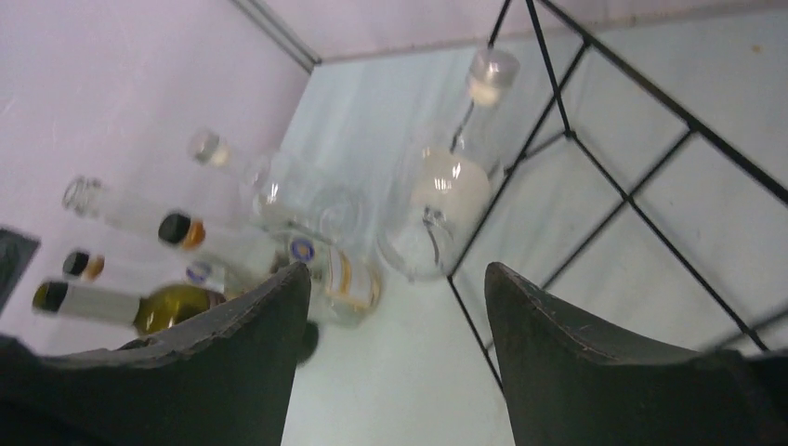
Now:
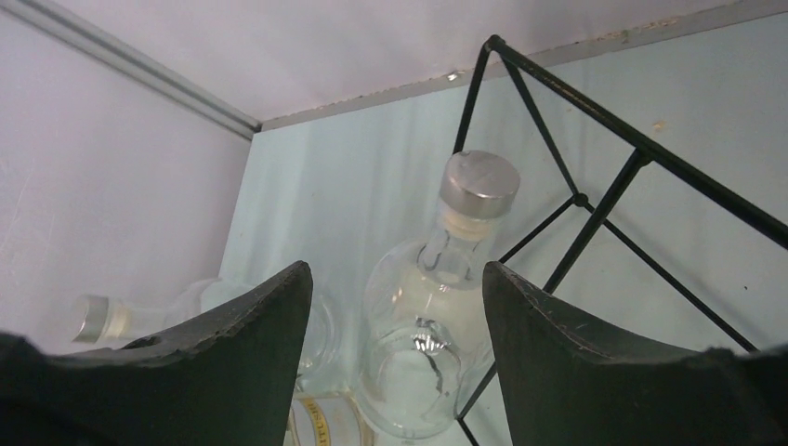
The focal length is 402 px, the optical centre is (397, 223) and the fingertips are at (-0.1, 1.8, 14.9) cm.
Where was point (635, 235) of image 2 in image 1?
[603, 161]
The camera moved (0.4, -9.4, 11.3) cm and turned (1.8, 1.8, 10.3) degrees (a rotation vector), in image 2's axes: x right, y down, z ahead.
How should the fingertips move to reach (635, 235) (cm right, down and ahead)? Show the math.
In image 1: (603, 161)
Lens distortion: small
Without the rotation = (603, 161) rotated by (-1.8, -1.8, -10.3) degrees = (573, 141)
Shift in y = 141 - 235 = -94 px
Pixels from centre = 141 - 223 = -82 px
Depth = (focal length · move down - pixels from centre · move ahead) / shift = (402 · (-9.4) - (-82) · 11.3) / (-94) = (-3778.8 - (-926.6)) / (-94) = -2852.2 / (-94) = 30.3 cm
Right of the camera ≈ 18.1 cm
Down from the camera ≈ 0.9 cm
From the fingertips = (right, down, depth) - fingertips = (18.1, 0.9, 30.3) - (-0.1, 1.8, 14.9) = (18.2, -0.9, 15.4) cm
Is that point where the fingertips would close? no
